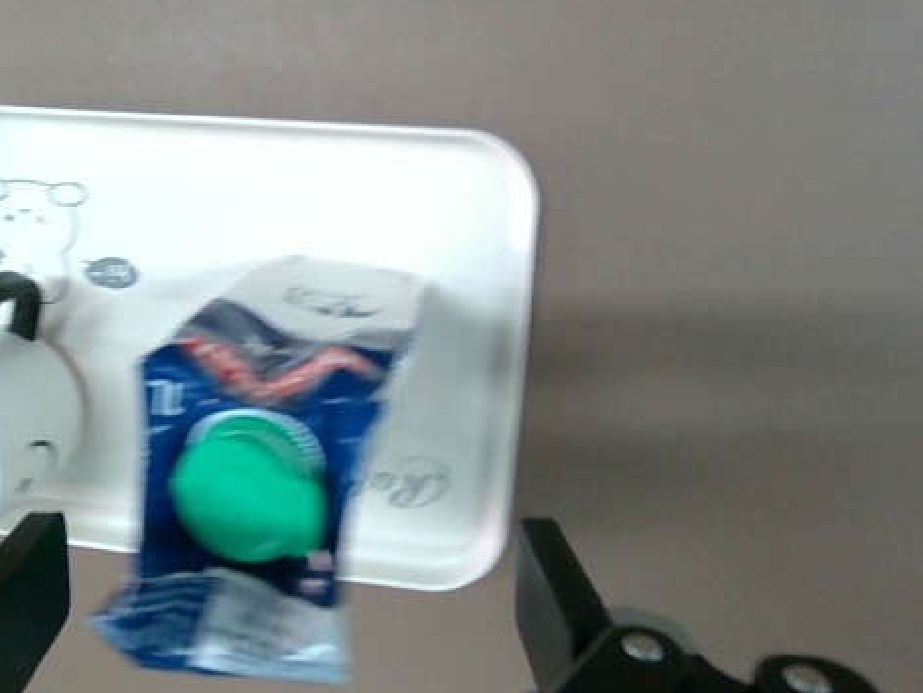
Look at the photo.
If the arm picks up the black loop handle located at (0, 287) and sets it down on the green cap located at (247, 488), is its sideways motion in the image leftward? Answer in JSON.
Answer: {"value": "no"}
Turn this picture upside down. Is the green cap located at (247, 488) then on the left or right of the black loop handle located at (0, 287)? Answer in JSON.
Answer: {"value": "left"}
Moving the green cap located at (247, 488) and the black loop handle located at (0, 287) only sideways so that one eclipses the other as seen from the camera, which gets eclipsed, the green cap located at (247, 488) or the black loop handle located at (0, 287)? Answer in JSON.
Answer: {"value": "the black loop handle"}
